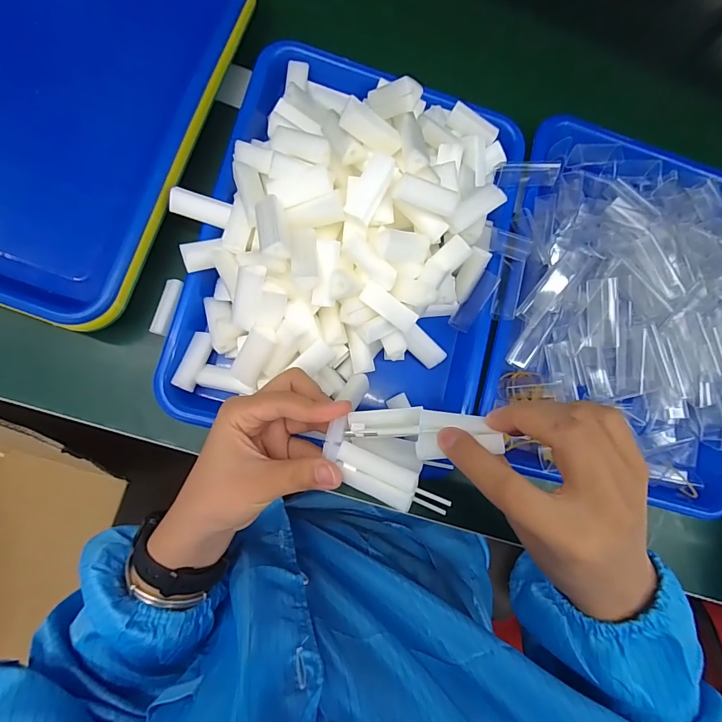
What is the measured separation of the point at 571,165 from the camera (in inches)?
15.04

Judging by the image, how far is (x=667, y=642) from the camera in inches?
8.61

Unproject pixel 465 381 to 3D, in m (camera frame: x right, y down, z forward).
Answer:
(0.089, 0.018, 0.345)

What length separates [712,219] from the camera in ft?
1.128

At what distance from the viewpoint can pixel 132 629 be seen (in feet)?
0.811

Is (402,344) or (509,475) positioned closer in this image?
(509,475)

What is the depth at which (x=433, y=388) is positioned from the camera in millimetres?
354

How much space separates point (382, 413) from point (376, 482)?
4.0 cm

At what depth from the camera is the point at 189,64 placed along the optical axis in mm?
326

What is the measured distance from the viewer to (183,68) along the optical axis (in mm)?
326

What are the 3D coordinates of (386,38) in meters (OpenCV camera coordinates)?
(0.056, -0.703, 0.879)

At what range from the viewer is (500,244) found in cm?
35.7

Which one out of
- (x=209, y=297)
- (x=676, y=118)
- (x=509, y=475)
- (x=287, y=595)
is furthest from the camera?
(x=676, y=118)

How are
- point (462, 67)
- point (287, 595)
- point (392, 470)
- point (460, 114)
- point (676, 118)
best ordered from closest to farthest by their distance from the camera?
point (392, 470), point (287, 595), point (460, 114), point (676, 118), point (462, 67)

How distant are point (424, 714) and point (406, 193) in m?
0.320

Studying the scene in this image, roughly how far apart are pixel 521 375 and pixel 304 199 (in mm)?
240

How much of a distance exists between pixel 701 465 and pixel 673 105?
61.4 cm

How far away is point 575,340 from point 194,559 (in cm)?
33.2

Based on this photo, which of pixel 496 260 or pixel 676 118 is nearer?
pixel 496 260

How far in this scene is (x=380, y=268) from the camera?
301 millimetres

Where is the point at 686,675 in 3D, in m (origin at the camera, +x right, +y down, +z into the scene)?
(0.175, 0.169, 0.217)

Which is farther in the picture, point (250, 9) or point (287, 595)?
point (250, 9)

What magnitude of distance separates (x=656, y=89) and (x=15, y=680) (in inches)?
40.98
